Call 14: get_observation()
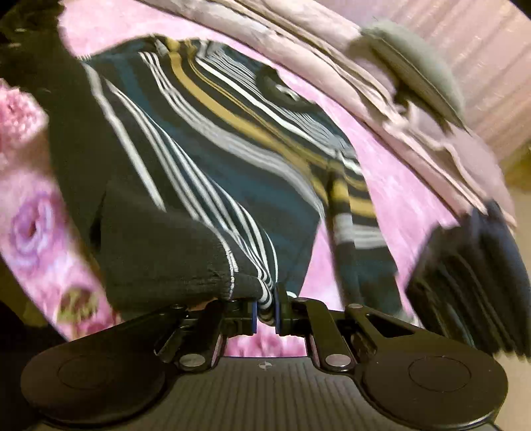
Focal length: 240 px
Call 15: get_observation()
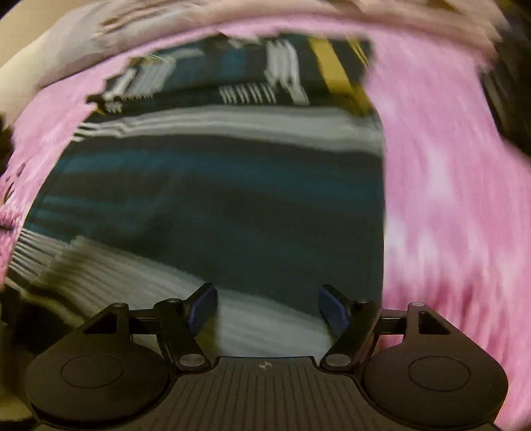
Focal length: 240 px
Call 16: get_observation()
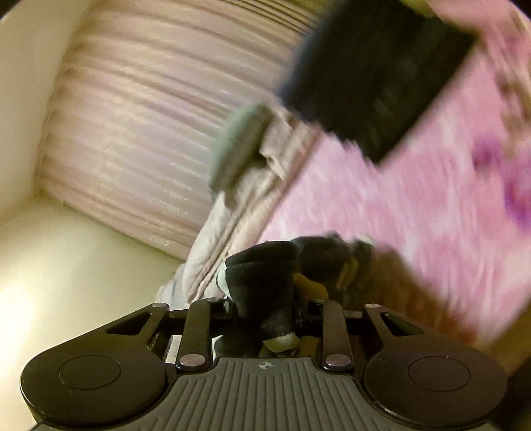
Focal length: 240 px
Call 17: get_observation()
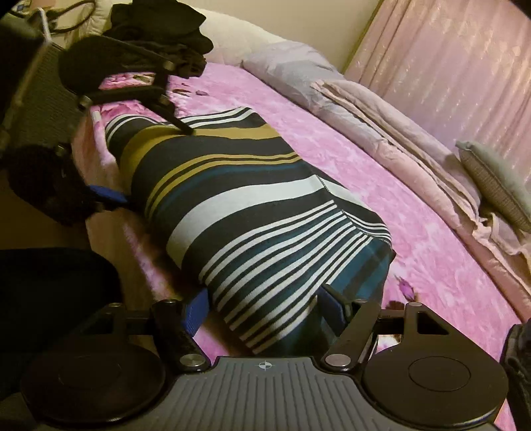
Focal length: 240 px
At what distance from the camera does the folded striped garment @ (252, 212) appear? About 15.7 centimeters.
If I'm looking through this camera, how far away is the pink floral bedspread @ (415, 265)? About 31.5 centimeters.
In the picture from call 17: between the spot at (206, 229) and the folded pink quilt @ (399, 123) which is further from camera The folded pink quilt @ (399, 123).
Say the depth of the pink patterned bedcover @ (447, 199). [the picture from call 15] About 18.0 centimeters.
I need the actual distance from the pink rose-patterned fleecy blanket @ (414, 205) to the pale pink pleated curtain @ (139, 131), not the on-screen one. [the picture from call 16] About 204.6 centimeters.
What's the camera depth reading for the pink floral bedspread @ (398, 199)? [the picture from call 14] About 49.3 centimeters.
